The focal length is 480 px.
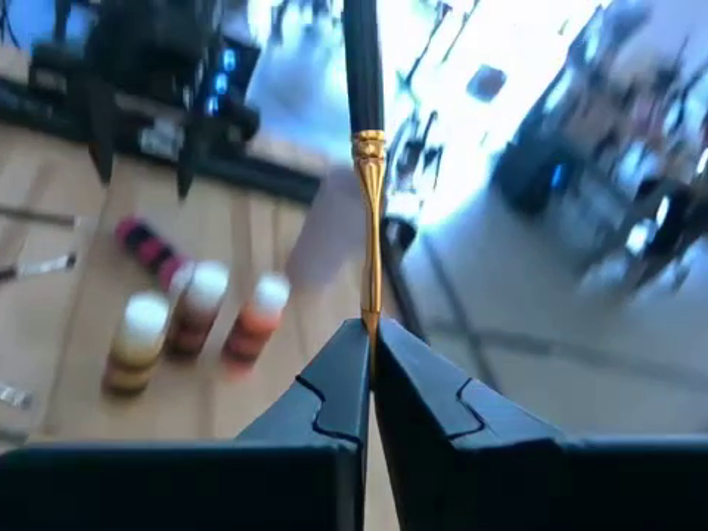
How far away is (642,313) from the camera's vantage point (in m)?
3.203

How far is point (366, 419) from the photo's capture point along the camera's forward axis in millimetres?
66

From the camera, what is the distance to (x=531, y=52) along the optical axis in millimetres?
4001

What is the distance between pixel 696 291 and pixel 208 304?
457.7cm

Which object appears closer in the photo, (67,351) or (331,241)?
(67,351)

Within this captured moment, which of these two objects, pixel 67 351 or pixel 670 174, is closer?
pixel 67 351

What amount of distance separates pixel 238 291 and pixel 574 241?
3446mm

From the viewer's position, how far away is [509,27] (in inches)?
158.75

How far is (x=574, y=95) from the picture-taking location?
3.669 metres

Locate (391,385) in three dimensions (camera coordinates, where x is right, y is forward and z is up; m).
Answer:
(0.007, 0.089, -0.022)

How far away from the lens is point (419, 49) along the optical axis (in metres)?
4.421

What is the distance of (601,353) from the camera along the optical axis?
2.588m

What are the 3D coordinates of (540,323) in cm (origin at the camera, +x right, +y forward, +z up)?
(96.8, 253.7, -30.3)

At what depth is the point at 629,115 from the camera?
3344 mm

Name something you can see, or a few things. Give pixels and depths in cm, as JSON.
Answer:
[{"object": "paintbrush", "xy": [360, 89], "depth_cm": 10.1}]

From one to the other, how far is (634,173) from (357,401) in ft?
12.179

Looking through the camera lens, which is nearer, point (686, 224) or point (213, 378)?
point (213, 378)

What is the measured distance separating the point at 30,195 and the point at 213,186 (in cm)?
21.0
